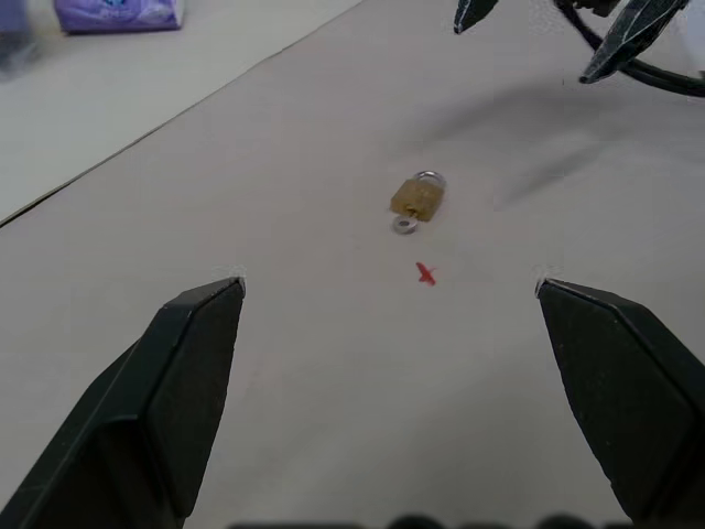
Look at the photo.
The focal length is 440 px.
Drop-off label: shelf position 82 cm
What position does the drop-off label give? The label gives shelf position 82 cm.
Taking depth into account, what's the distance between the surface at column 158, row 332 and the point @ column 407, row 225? 19.5 cm
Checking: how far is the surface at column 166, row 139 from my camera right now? 32.6 cm
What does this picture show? A small brass padlock lies on a pale surface near a red X mark, with two dark gripper fingers at the lower left and right and another dark gripper at the top right.
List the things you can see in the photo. A padlock, a small silvery round piece touching it, a red X mark, a pale surface, a purple package, dark gripper parts and a black cable.
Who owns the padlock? I can't tell from the photo who owns it.
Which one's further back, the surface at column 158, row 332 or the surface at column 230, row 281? the surface at column 230, row 281
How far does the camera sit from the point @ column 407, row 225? 25.1 cm
